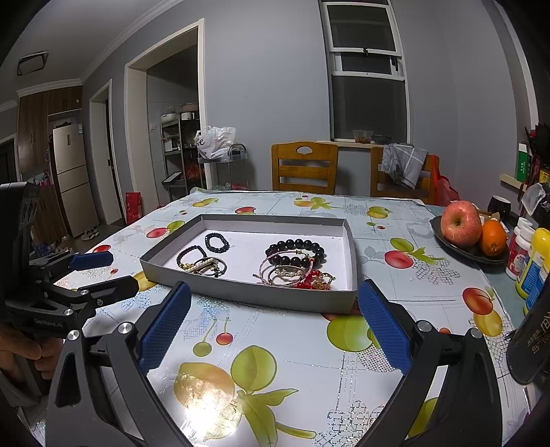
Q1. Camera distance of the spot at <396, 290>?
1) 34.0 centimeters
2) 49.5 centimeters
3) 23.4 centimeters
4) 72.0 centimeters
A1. 3)

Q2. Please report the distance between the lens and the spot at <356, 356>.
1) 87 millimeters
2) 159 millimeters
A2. 2)

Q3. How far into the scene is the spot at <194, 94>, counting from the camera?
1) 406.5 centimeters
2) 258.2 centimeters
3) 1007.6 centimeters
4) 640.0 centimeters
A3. 2)

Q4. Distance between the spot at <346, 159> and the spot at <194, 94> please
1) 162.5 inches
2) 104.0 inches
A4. 2)

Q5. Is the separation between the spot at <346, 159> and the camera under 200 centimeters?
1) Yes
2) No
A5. 1)

